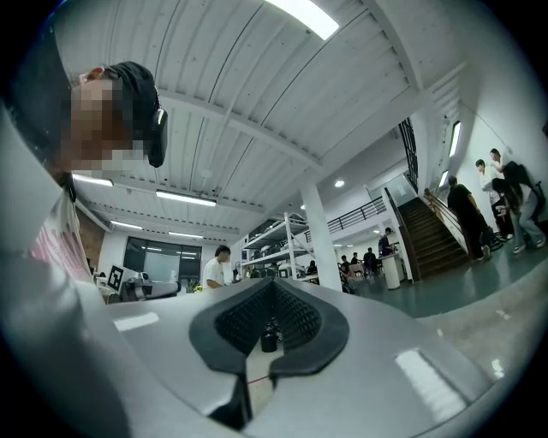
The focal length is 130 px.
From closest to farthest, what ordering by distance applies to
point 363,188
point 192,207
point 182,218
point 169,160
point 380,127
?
1. point 380,127
2. point 169,160
3. point 192,207
4. point 182,218
5. point 363,188

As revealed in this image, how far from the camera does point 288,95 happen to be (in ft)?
3.877

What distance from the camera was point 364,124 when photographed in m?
1.480

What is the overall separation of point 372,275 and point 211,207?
21.629 ft

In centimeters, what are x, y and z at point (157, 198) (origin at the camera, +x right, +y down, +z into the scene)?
(-296.0, -35.8, 255.5)

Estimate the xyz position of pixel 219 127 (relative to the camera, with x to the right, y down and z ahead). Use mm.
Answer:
(-748, -1152, 1448)

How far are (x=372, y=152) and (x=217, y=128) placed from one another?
676.7 centimetres

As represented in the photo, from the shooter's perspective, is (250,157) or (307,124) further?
(250,157)

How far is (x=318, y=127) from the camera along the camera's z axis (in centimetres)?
158.9

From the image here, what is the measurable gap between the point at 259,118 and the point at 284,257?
85.17 inches

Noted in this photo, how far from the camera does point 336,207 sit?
7762 mm

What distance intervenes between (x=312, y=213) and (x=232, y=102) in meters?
1.896

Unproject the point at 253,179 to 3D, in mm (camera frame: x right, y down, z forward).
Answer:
(-451, -677, 2486)

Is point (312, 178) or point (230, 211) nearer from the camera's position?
point (312, 178)

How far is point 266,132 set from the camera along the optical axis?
1.515 m

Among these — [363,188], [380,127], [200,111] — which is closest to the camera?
[200,111]

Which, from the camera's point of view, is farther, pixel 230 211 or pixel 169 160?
pixel 230 211

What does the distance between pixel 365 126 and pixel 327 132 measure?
0.606m

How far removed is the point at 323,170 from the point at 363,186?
271.28 inches

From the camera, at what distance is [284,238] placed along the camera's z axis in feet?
8.698

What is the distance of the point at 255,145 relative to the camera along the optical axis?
1.799 metres

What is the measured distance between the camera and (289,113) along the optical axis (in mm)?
1393

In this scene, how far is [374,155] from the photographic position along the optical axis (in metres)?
5.152
